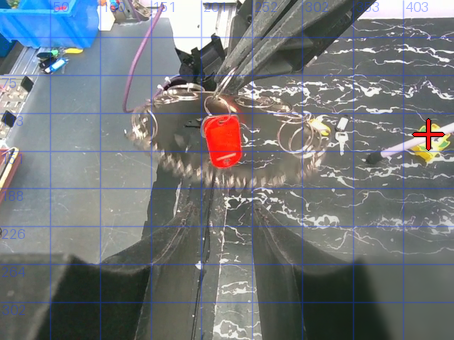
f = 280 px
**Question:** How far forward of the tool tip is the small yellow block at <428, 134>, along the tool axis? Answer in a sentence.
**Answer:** Ignoring sideways offset, the small yellow block at <428, 134> is ahead of the fingertips along the gripper's pointing direction by 0.26 m.

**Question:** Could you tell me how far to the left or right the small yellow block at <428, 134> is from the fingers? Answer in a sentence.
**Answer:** The off-center distance of the small yellow block at <428, 134> from the gripper centerline is 0.33 m right.

